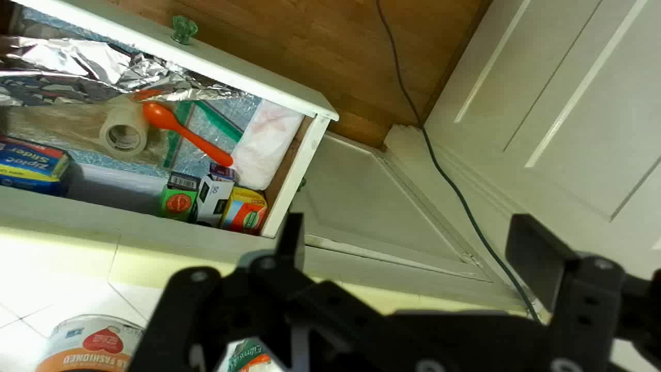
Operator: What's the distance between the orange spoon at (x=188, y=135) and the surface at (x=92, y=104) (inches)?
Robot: Around 5.2 inches
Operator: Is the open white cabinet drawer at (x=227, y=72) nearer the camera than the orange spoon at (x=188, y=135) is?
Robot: Yep
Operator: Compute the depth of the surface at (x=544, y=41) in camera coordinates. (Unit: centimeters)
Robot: Around 110.9 centimeters
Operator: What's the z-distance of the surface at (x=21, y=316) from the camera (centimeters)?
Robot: Around 45.4 centimeters
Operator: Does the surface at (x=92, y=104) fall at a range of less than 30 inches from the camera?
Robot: Yep
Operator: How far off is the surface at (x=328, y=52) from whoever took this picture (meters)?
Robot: Around 1.281 meters
